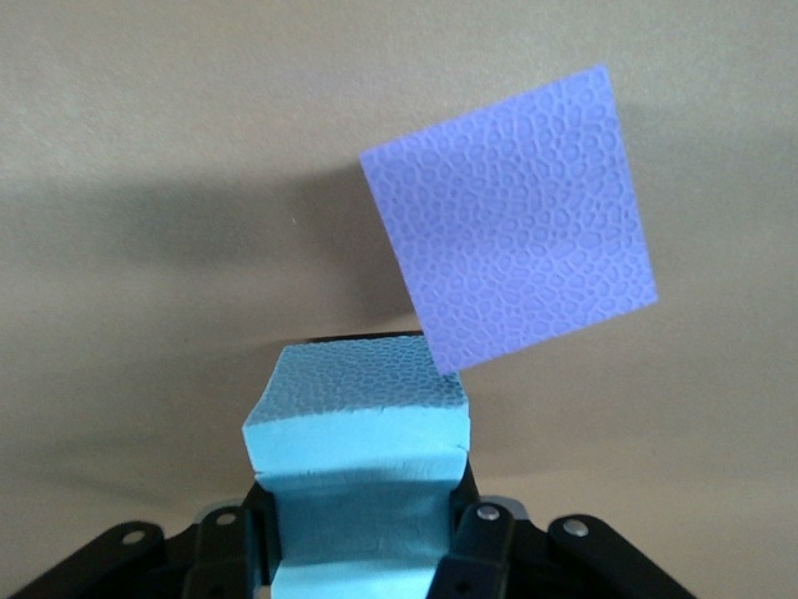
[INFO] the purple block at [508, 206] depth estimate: 10.8 cm
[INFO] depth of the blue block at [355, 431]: 11.9 cm
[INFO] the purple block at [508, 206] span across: 5.4 cm
